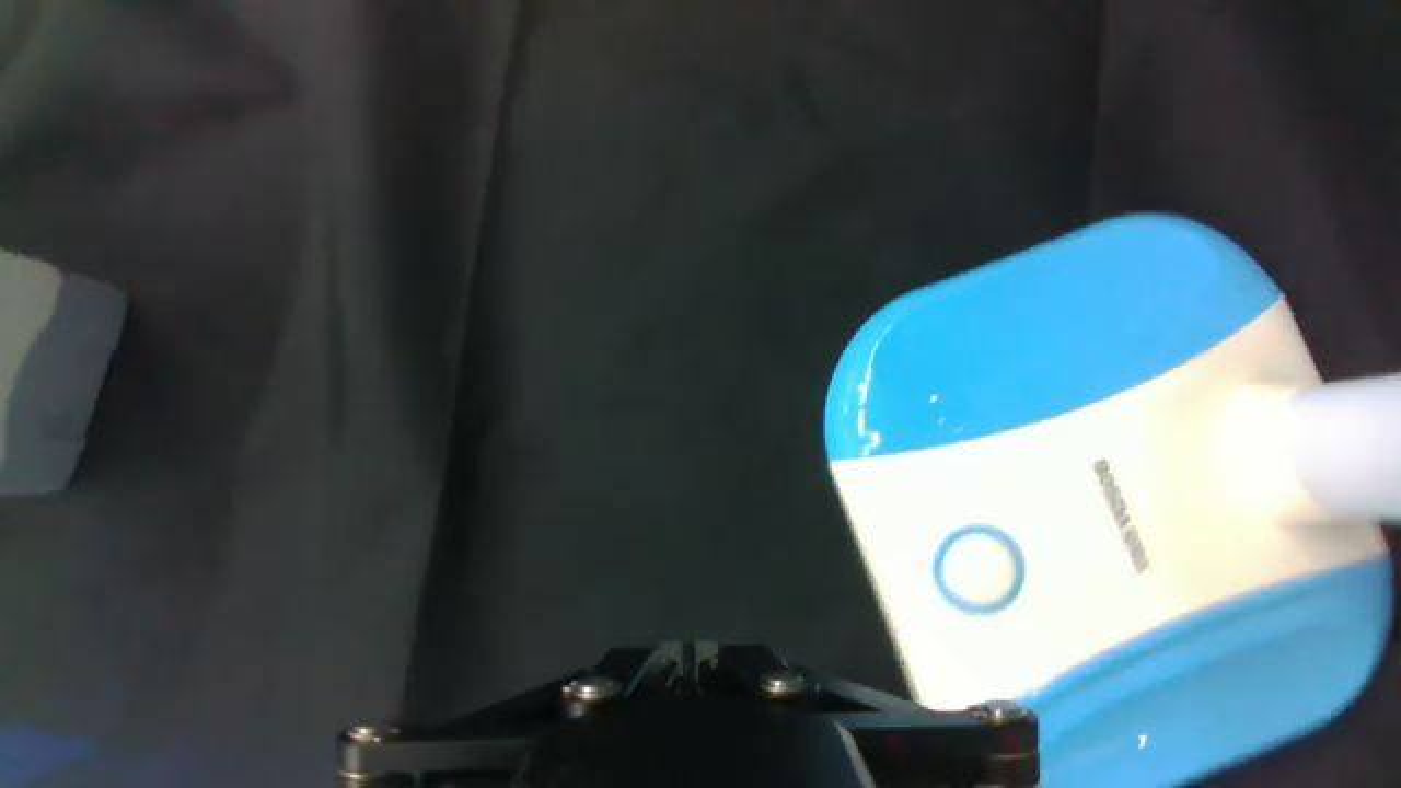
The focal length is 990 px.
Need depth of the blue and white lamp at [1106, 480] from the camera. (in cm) 30.1
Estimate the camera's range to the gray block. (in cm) 29.4
